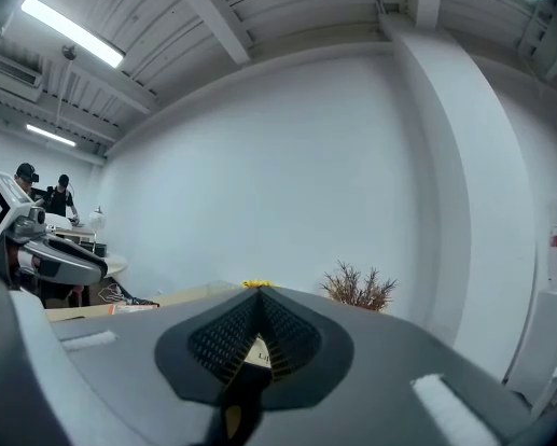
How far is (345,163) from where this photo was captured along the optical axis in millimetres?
834

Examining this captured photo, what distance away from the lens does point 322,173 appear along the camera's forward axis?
873 mm

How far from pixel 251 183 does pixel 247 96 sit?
32.38 inches

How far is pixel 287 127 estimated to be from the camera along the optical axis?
0.980 m

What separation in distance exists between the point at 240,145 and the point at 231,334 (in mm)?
1224

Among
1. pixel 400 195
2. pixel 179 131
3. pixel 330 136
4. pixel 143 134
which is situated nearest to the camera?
pixel 400 195

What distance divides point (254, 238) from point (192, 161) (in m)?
0.950

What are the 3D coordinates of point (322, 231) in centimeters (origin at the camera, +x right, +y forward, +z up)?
(23.1, 84.7, -4.4)

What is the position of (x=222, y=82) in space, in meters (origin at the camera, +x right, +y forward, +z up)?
(-0.535, 1.227, 1.397)

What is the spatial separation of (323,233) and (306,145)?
52.8 cm

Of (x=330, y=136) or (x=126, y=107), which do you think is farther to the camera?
(x=126, y=107)

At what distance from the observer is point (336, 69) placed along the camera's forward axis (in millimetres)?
895

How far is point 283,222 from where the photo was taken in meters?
0.927

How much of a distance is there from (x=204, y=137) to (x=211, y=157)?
27.4cm

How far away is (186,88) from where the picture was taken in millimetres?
1519

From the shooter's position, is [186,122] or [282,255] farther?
[186,122]

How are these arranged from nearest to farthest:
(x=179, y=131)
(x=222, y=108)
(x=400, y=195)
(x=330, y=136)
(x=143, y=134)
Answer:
(x=400, y=195), (x=330, y=136), (x=222, y=108), (x=179, y=131), (x=143, y=134)

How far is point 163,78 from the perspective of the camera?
4.377ft

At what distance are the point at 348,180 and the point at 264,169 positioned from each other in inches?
20.18

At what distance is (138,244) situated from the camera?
151.5 centimetres

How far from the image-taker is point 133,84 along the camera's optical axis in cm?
124.7

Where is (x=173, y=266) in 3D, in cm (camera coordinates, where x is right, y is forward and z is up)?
(-90.4, 124.8, -39.8)

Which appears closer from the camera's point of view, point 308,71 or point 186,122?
point 308,71
